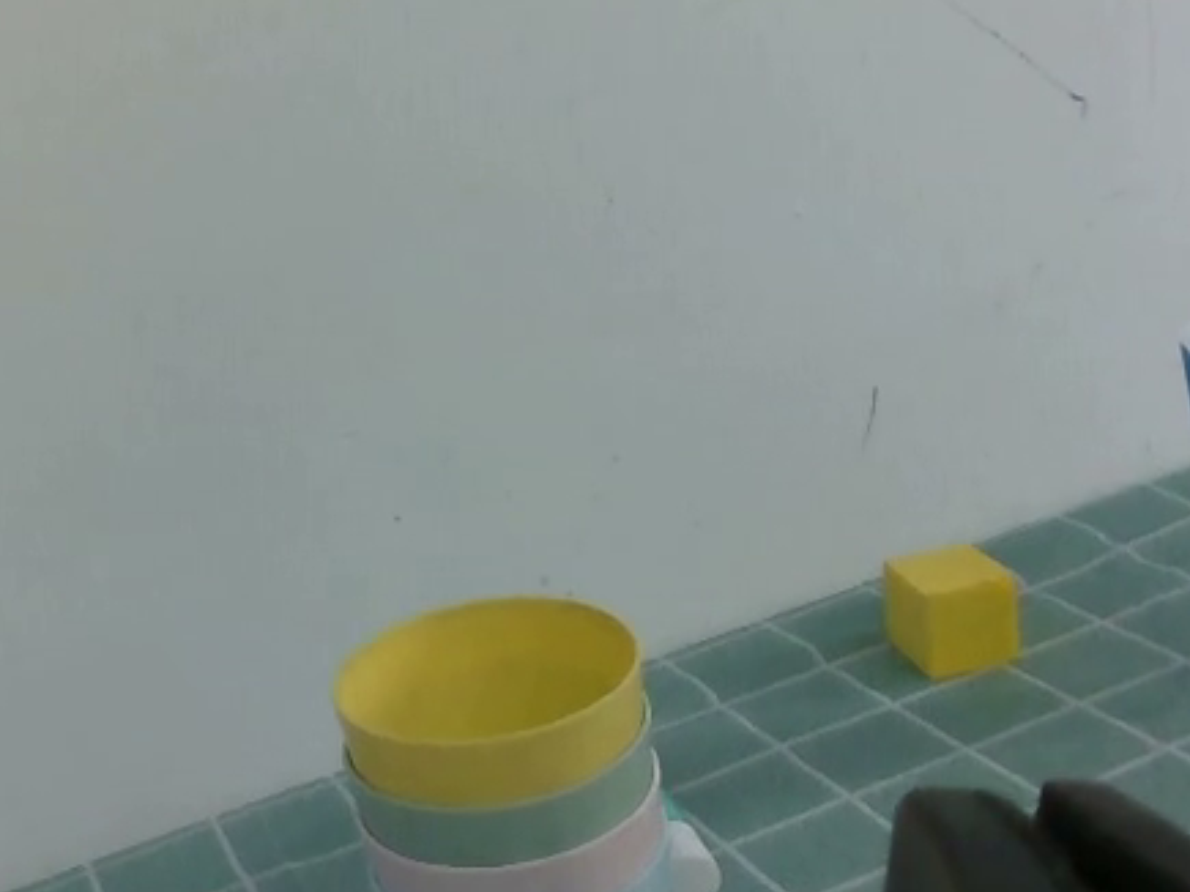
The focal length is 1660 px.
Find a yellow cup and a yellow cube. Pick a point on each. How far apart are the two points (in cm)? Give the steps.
Yellow cup: at (491, 701), depth ≈ 45.7 cm
Yellow cube: at (947, 597), depth ≈ 62.9 cm
Offset in the image plane ≈ 18.4 cm
Depth offset = 62.9 − 45.7 = 17.2 cm
Distance = √(offset in the image plane² + depth offset²) = √(18.4² + 17.2²) = 25.2 cm
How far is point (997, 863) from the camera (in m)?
0.100
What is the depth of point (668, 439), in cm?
67.2
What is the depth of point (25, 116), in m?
0.553
